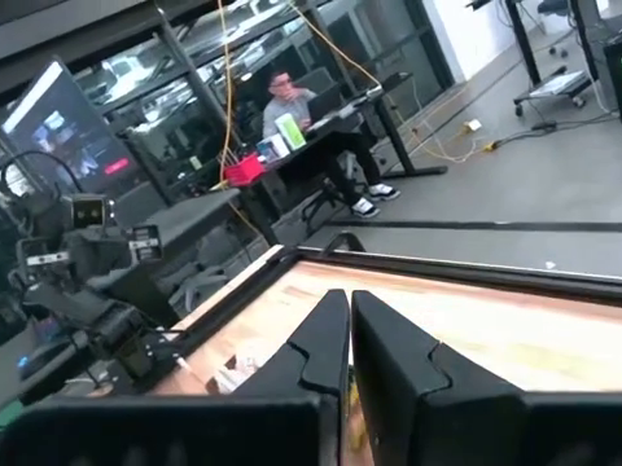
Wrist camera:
**Question:** Quick one: depth of the surface at (388, 416)?
**Answer:** Approx. 0.07 m

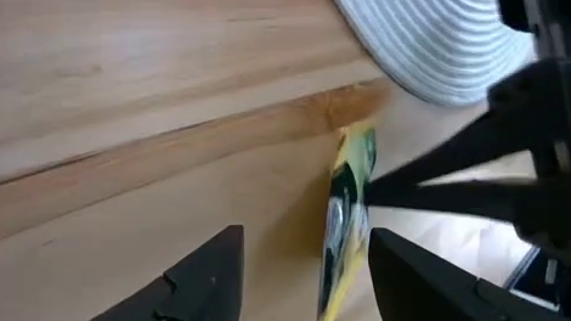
**Question:** Quick one: depth of the surface at (60, 65)?
**Answer:** Approx. 0.08 m

